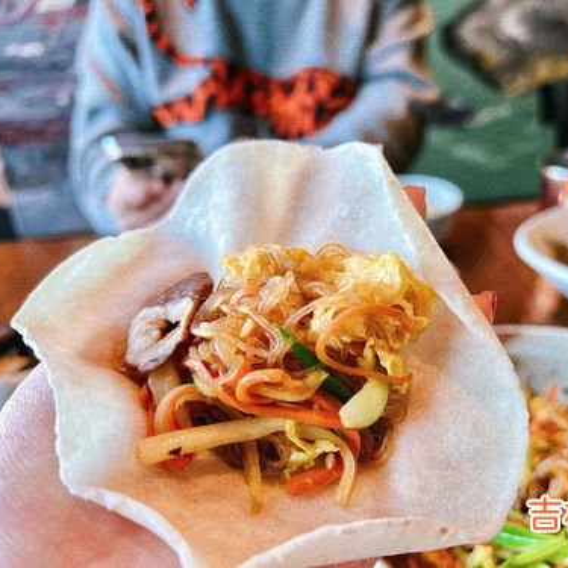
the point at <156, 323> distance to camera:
0.359 meters.
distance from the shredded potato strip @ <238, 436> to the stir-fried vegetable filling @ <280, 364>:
0.026 meters.
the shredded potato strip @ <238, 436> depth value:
0.339 meters.
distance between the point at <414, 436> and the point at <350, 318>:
0.044 meters.
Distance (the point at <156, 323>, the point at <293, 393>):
0.055 meters.
